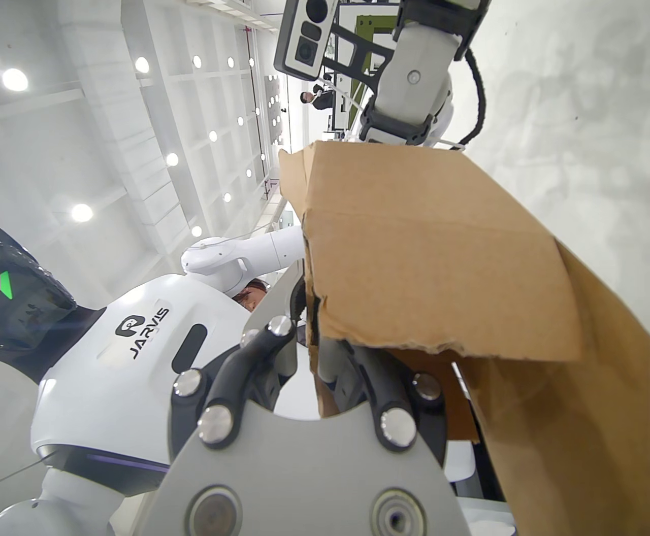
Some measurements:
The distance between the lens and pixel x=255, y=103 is 7.01 metres.
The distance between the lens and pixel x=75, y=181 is 3.54 metres.
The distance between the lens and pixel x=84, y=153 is 3.61 metres.
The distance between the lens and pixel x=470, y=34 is 0.13 metres.
